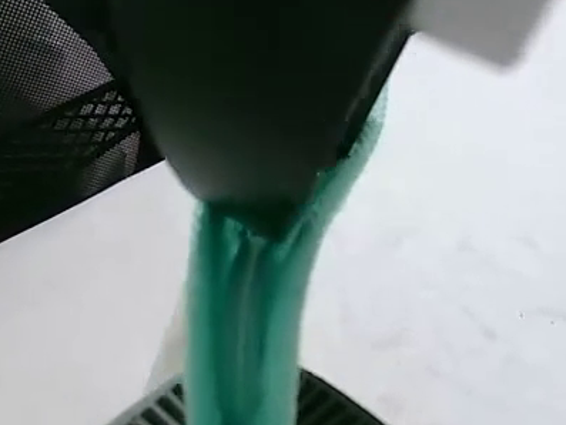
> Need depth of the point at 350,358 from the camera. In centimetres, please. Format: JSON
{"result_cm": 32.4}
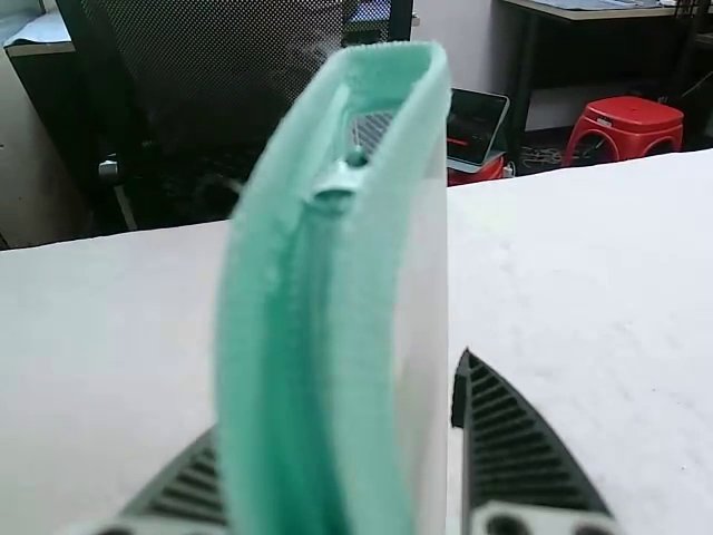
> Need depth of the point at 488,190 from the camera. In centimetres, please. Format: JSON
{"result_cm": 53.2}
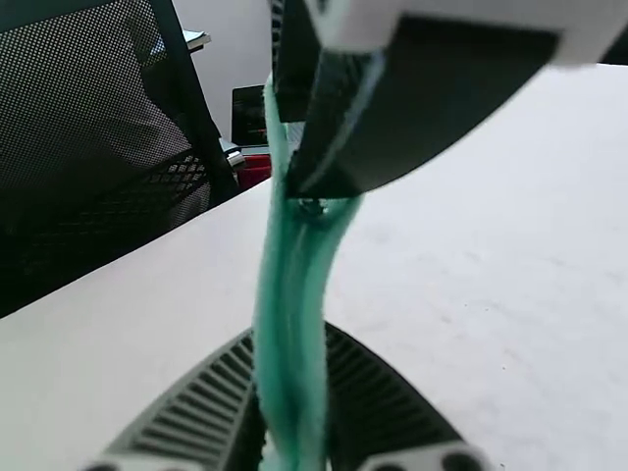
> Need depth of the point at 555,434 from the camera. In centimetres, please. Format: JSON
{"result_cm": 23.7}
